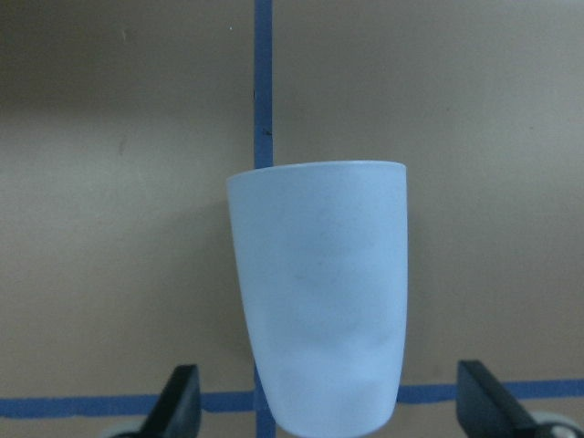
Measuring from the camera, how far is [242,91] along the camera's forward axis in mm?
231

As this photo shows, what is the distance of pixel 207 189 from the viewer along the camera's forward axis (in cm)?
22.5

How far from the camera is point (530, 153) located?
246 millimetres

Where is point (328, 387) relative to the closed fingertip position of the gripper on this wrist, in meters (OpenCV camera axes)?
(0.002, 0.008, 0.005)

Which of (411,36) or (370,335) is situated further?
(411,36)

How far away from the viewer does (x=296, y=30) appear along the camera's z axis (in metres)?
0.24

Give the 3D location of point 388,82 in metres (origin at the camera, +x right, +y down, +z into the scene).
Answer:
(0.053, -0.077, 0.239)

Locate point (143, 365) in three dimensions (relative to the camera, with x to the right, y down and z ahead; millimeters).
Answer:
(-76, 74, 213)

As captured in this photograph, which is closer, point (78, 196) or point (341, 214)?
point (341, 214)

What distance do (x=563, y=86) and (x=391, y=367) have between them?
0.20 meters

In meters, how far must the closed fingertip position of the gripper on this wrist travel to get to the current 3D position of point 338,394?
0.01

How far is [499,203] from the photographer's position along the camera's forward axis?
243mm

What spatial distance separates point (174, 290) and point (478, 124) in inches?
7.54

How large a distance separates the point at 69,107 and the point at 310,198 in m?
0.15

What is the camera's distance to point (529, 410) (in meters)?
0.23

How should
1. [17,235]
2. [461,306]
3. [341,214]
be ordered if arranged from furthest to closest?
[461,306] > [17,235] > [341,214]

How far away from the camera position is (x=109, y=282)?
8.47 inches

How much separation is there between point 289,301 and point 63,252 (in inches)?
5.02

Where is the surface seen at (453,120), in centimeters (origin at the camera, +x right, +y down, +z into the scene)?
(9.1, -5.6, 24.2)

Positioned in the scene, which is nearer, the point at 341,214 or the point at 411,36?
the point at 341,214

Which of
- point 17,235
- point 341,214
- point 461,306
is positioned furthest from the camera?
point 461,306

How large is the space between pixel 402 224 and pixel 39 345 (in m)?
0.18

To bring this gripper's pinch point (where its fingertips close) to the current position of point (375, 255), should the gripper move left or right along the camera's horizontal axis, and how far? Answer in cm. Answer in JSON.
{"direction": "right", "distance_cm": 1.9}

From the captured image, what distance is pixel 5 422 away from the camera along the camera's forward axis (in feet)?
0.67

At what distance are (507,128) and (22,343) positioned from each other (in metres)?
0.28

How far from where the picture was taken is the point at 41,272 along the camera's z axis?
212 millimetres

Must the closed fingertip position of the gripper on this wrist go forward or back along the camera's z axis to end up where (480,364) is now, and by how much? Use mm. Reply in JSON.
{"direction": "back", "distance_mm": 19}
